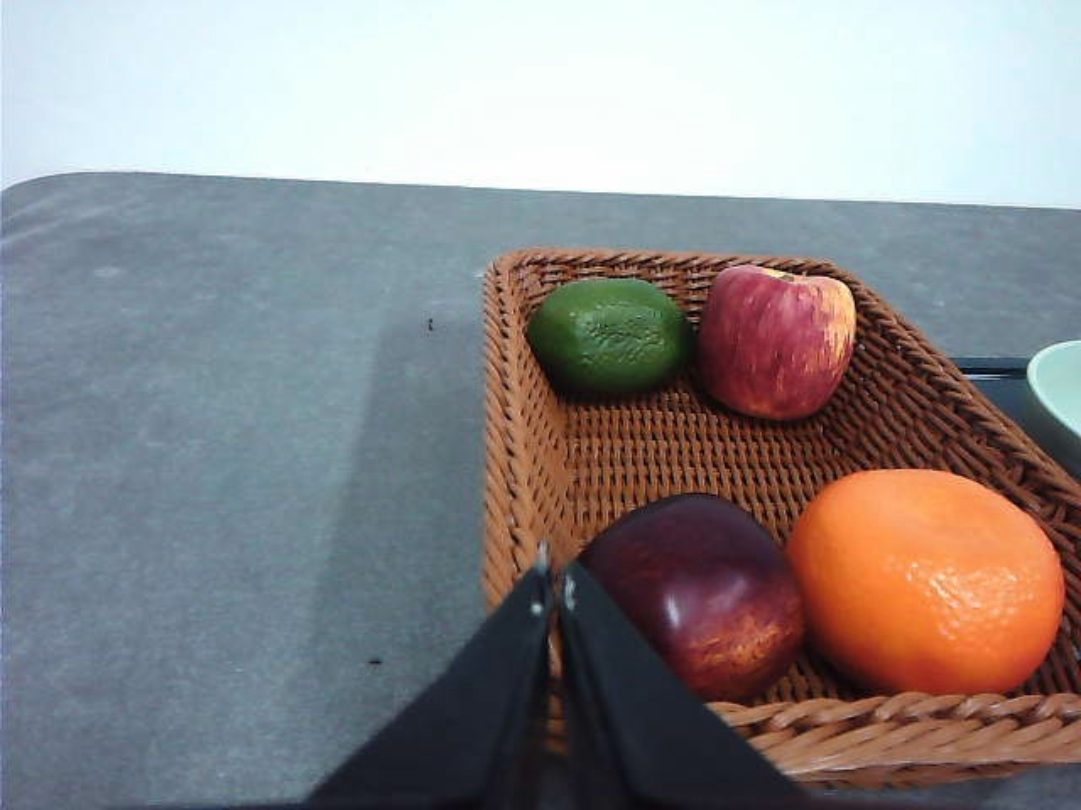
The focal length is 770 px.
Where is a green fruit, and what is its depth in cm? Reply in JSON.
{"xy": [605, 336], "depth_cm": 35.3}
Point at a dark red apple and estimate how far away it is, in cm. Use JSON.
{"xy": [700, 577], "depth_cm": 20.3}
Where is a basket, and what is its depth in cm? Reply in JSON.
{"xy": [571, 463], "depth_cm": 33.6}
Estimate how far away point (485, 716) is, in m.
0.082
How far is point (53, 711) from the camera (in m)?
0.234
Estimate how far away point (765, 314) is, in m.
0.339
